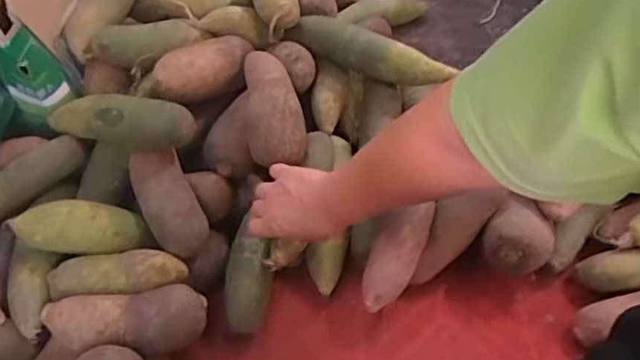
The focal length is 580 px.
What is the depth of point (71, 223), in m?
0.618
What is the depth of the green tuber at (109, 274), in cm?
62.7
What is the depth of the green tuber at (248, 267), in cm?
68.6
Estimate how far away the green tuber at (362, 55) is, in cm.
75.4
